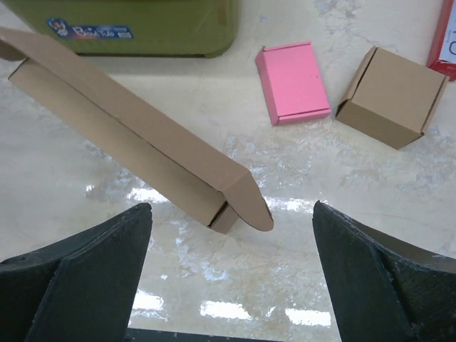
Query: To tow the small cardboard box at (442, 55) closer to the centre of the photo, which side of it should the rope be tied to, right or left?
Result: Left.
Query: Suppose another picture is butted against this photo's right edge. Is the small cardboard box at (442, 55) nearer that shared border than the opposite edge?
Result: Yes.
